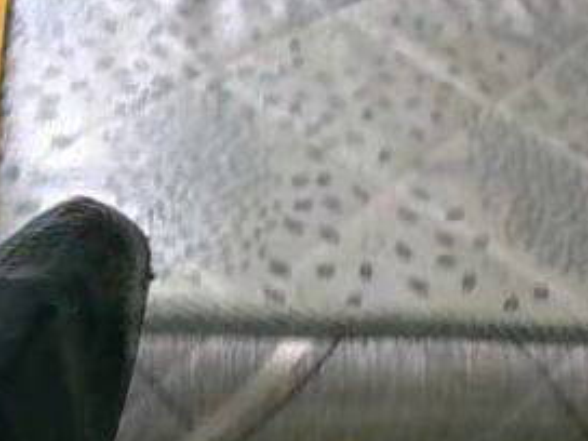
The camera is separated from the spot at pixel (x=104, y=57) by 38.3 centimeters.
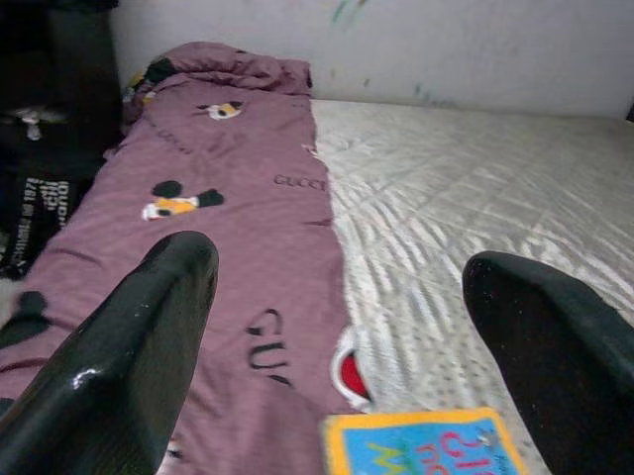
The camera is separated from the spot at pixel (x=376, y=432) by 38.1 centimeters.
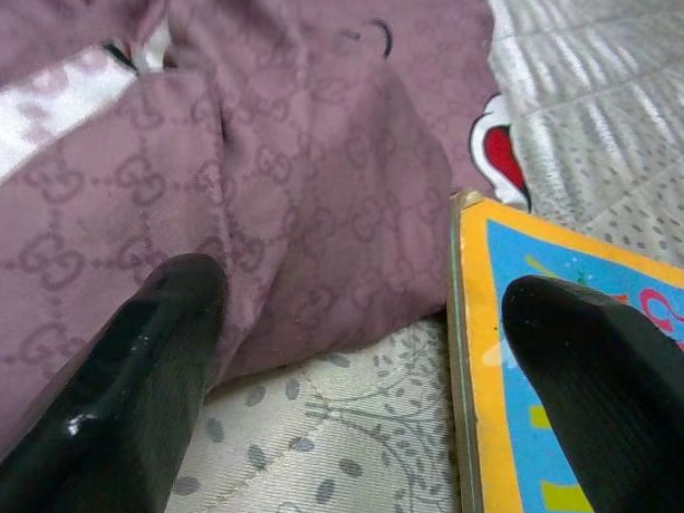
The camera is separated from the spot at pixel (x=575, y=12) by 56.2 centimeters.
